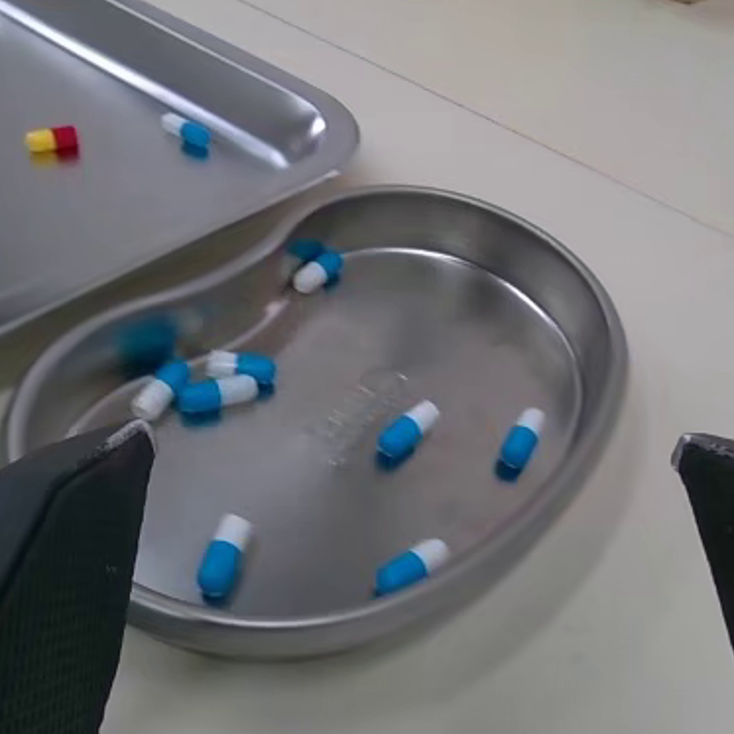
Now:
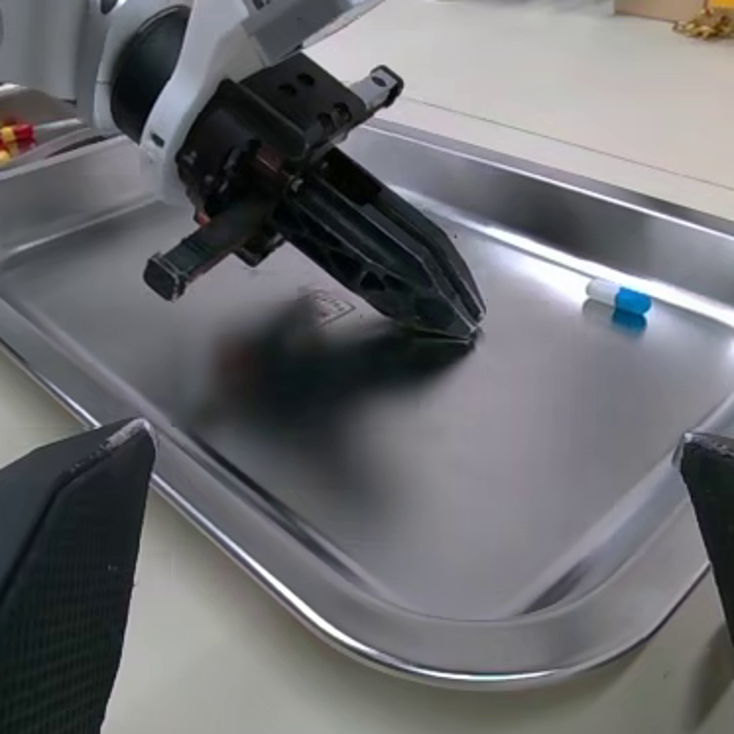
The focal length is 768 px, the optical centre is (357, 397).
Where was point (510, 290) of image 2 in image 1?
[98, 115]
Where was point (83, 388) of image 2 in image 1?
out of view
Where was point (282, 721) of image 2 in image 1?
out of view
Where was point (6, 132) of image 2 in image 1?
out of view
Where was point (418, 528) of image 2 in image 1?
out of view
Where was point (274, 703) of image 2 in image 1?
out of view
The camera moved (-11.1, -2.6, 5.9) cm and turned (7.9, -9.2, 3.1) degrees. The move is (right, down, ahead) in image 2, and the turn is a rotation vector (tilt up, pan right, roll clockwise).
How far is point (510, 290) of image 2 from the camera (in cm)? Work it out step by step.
Same point in image 1: (98, 115)
Lens distortion: small
Without the rotation = (98, 115) rotated by (-7.9, 9.2, -3.1) degrees = (226, 249)
Parallax in x = 226 - 510 = -284 px
Pixels from centre = 226 - 357 = -131 px
Depth = (focal length * move right - pixels from centre * move ahead) / parallax = (768 * (-11.1) - (-131) * 5.9) / (-284) = (-8524.8 - (-772.9)) / (-284) = -7751.9 / (-284) = 27.3 cm
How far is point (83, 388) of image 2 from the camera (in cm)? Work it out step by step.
Same point in image 1: out of view, so can't triangulate
Estimated depth ≈ 19.9 cm
